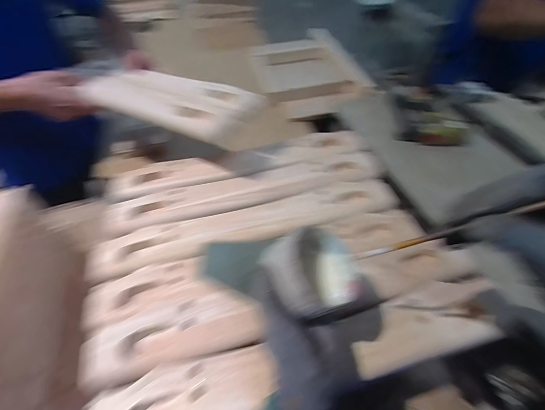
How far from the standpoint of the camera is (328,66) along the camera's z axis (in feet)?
3.294

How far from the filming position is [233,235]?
1.443ft

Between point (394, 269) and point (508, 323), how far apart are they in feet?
0.431

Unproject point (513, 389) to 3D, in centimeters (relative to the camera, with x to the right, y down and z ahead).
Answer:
(41.2, 31.5, 47.5)

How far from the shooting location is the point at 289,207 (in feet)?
1.526

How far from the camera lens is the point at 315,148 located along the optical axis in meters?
0.577

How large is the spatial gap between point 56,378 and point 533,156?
43.47 inches

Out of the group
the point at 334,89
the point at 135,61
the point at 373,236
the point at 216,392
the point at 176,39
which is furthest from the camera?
the point at 176,39

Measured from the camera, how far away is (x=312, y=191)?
0.505m

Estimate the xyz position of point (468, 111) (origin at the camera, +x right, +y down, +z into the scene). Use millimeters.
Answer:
(543, -260, 770)

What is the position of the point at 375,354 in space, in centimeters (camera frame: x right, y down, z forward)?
(11.6, 16.8, 31.3)

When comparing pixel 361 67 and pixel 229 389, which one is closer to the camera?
pixel 229 389

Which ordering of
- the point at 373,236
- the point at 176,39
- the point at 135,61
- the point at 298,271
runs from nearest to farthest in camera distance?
1. the point at 298,271
2. the point at 373,236
3. the point at 135,61
4. the point at 176,39

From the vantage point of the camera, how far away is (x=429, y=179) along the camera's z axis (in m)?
0.575

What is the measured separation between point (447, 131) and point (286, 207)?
1.460 ft

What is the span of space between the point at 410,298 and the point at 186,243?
32.6cm

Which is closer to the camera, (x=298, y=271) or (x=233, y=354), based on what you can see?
(x=298, y=271)

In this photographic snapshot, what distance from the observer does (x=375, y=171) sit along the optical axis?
1.747ft

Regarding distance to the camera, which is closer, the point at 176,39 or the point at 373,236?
the point at 373,236

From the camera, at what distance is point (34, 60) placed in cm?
71.1

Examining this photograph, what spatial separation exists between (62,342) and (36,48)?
72.4cm

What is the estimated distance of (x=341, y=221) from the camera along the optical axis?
459 mm

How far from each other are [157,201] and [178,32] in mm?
1193
